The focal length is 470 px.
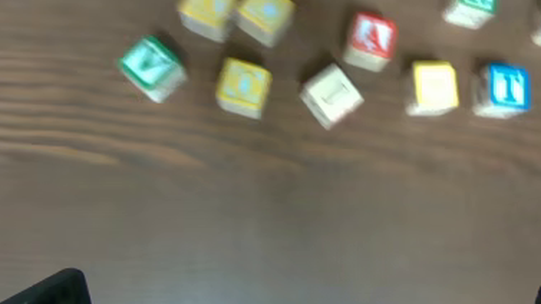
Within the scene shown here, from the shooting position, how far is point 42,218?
335mm

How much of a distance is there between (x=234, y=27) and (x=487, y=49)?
207mm

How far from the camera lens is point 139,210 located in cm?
33.9

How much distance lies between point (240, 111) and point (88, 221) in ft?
0.427

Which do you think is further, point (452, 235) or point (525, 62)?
point (525, 62)

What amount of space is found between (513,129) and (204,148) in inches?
9.58

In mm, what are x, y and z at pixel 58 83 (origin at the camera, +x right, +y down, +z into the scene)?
(-153, -50, 350)

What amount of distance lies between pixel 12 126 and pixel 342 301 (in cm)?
26.5

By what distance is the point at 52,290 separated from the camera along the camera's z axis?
0.288 feet

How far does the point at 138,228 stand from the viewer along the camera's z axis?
0.337 m

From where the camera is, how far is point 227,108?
34.5 centimetres

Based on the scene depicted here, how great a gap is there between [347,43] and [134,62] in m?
0.153

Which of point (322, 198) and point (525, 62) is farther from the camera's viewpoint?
point (525, 62)

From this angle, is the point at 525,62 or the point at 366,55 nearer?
the point at 366,55

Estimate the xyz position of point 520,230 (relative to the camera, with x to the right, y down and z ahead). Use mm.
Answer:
(194, 61, 347)

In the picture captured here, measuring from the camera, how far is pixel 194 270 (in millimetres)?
334

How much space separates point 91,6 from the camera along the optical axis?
360 millimetres

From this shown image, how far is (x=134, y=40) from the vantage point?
357 millimetres

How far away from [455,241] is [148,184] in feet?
0.756

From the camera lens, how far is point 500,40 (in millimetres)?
369

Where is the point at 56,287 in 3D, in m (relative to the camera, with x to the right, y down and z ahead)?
(-0.039, 0.025, 0.089)
